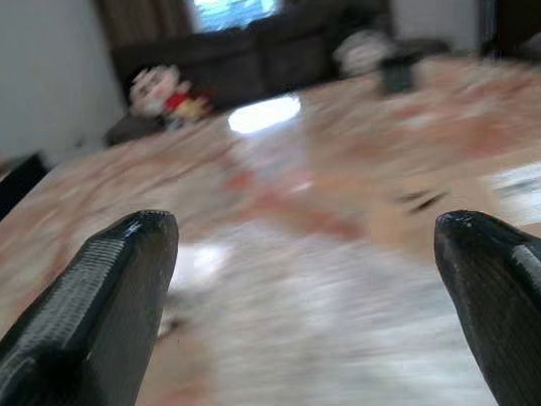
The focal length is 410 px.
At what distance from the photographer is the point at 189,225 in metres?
0.439

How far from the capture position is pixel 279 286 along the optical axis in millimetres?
303

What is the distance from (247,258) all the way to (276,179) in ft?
0.547

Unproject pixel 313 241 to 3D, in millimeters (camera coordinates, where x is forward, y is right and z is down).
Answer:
(346, 36, 33)

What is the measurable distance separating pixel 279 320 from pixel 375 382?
0.080 meters

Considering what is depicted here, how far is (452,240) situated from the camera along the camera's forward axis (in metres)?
0.093

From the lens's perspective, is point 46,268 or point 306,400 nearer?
point 306,400

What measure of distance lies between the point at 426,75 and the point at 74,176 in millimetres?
693

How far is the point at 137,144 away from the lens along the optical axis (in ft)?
2.801

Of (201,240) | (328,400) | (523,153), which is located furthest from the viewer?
(201,240)

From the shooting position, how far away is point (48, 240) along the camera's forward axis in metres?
0.510

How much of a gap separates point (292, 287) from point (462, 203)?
142mm

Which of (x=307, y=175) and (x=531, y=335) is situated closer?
(x=531, y=335)

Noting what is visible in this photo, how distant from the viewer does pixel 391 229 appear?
0.328 metres

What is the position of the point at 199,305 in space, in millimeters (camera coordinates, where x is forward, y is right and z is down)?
(301, -52, 74)

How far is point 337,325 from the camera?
253mm

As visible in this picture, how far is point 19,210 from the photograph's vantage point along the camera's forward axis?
660 millimetres

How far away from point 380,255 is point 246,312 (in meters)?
0.105

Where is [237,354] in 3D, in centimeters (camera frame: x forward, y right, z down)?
(25.5, -2.0, 9.4)

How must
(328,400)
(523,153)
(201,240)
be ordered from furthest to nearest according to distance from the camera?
1. (201,240)
2. (523,153)
3. (328,400)

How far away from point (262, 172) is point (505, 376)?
463 millimetres

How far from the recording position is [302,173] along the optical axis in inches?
19.34
